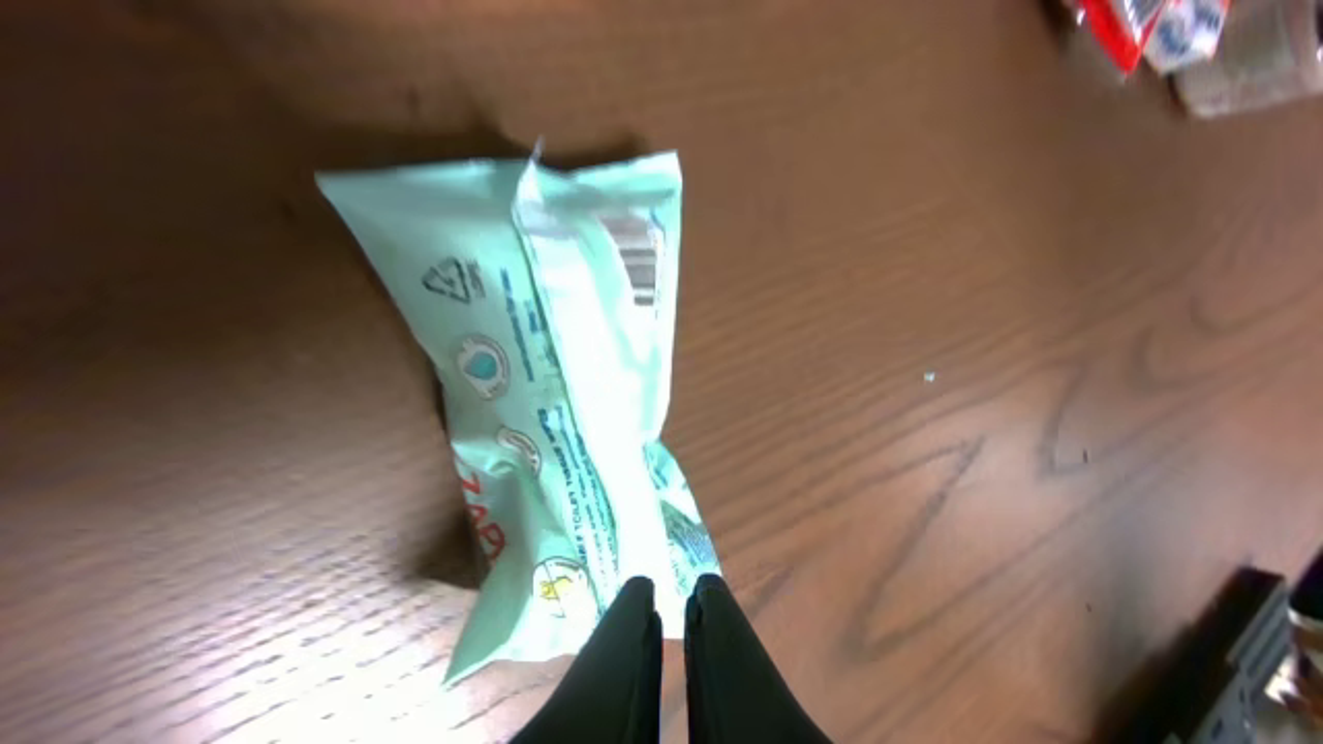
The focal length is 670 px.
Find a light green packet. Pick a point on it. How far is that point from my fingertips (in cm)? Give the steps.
Where the fingertips would meet: pixel (660, 611), depth: about 9.5 cm
Light green packet: pixel (521, 251), depth: about 13.4 cm
Forward = object depth - fingertip depth = 13.4 - 9.5 = 3.9 cm
Right of the fingertips: about -2.8 cm
Down from the fingertips: about -5.8 cm
Distance = sqrt(forward^2 + right^2 + down^2) = sqrt(3.9^2 + (-2.8)^2 + (-5.8)^2) = 7.5 cm
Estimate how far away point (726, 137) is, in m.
0.207
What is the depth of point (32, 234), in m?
0.123
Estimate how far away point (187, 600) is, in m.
0.138
